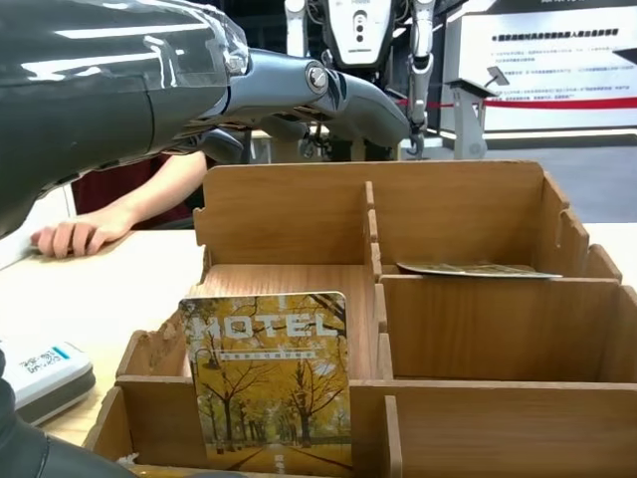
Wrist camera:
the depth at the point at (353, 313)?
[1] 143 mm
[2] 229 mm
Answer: [2]
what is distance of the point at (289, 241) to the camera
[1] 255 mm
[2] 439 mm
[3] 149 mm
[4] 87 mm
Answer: [1]
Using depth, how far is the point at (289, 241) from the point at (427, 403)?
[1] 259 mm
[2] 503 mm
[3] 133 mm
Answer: [3]
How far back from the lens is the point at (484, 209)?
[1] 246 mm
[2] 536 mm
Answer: [1]
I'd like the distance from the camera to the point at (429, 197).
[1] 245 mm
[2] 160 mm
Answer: [1]
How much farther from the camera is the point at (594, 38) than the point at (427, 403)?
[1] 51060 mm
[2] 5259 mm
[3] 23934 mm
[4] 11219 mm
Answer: [2]
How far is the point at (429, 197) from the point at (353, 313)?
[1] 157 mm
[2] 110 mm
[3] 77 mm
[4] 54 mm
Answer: [3]
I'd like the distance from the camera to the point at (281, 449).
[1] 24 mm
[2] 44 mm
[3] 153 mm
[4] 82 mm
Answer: [3]
